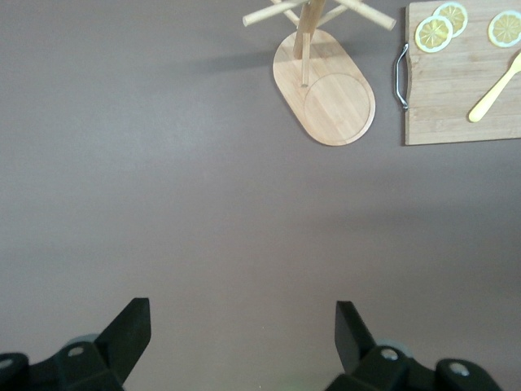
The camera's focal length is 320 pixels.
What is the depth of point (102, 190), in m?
0.611
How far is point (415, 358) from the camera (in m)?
0.647
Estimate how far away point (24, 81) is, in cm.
58.4
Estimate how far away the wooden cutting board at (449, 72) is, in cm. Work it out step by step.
True size ~ 16.7 cm
Edge pixels: (408, 72), (505, 72)
Size in pixels = 505 - 408 = 97 px
Depth = focal length * true size / size in pixels = 320 * 16.7 / 97 = 55.1 cm
